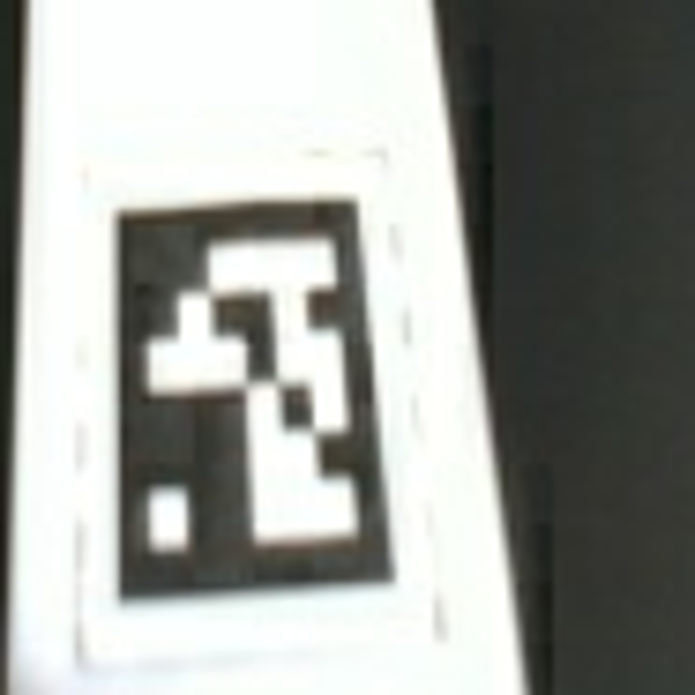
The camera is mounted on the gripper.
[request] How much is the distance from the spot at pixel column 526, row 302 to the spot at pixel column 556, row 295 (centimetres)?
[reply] 0.4 cm
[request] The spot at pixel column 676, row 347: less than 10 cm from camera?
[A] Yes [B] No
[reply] B
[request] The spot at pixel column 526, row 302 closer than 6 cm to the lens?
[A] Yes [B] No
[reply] B
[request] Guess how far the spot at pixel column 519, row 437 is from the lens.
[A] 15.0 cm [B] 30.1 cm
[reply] A
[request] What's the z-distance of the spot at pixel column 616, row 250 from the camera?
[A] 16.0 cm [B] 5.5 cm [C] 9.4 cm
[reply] A
